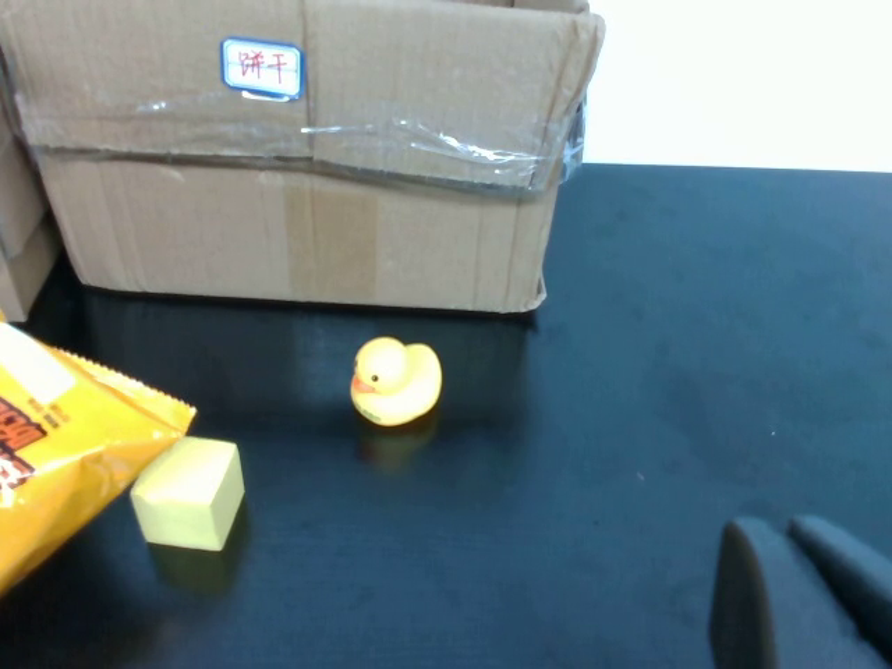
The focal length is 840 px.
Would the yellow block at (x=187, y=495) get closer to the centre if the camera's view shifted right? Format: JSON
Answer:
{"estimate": "no"}
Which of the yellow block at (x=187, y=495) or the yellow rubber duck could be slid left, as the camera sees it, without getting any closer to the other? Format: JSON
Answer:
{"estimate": "the yellow block"}
